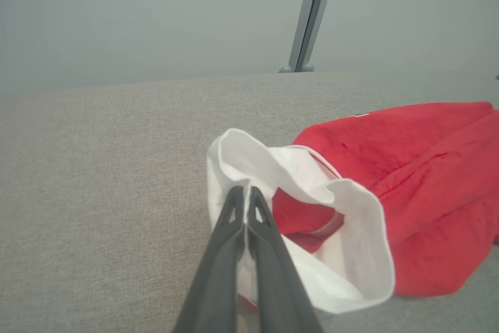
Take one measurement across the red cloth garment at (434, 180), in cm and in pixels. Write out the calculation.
True span ≈ 13.0 cm
Edges: (386, 109), (486, 256)
Span in the image = √((486 - 386)² + (256 - 109)²) = 178 px
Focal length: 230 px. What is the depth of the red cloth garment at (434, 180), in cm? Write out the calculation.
Distance = focal length × true span / span in the image = 230 × 13.0 / 178 = 16.8 cm
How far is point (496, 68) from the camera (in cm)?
87.8
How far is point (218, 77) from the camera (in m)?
0.34
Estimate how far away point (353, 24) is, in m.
0.61
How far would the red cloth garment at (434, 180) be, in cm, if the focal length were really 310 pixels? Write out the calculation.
Distance = focal length × true span / span in the image = 310 × 13.0 / 178 = 22.6 cm
